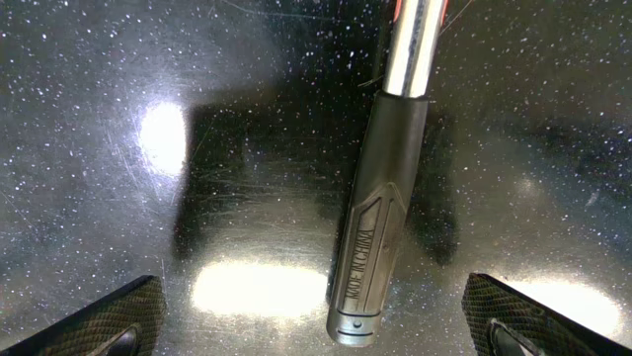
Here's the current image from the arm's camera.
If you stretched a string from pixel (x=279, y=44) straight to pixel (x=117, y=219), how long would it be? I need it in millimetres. It's about 72 millimeters.
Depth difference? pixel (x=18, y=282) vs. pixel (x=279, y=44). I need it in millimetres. 30 millimeters behind.
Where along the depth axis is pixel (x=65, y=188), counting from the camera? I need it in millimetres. The camera is 95 millimeters from pixel (x=65, y=188).
